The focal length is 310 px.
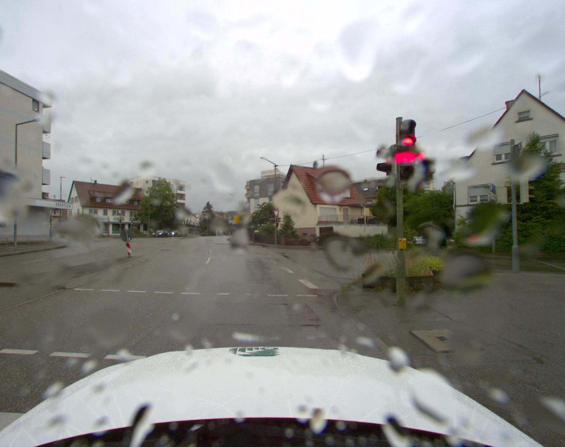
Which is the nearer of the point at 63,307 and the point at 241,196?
the point at 63,307

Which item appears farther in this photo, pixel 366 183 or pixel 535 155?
pixel 366 183

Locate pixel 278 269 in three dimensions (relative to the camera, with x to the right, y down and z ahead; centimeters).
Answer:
(-24, 177, 1200)

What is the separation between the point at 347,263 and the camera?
14321 millimetres

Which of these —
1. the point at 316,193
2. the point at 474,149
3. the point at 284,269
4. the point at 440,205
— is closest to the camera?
the point at 284,269

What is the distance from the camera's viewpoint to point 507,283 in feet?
26.8

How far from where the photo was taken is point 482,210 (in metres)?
24.6

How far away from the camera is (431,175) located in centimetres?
592

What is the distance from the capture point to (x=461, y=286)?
25.2 feet

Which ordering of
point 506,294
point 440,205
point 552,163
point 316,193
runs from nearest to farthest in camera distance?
point 506,294 < point 552,163 < point 440,205 < point 316,193

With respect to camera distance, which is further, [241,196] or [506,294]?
[241,196]

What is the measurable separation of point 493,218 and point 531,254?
281cm

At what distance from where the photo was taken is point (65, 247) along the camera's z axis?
22218mm

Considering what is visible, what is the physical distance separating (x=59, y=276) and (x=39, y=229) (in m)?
27.4

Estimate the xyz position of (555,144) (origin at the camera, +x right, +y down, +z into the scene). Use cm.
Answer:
(1792, -512, 2278)

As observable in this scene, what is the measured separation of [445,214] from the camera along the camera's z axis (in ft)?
98.3

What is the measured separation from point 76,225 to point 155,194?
1948cm

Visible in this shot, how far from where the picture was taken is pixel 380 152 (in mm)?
6268

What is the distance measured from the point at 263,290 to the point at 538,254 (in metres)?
19.8

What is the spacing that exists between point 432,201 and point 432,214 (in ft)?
4.81

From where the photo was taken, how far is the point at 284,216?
126 feet

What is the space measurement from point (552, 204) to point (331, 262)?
48.3 feet

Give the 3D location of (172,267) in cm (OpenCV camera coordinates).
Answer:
(-451, 173, 1196)
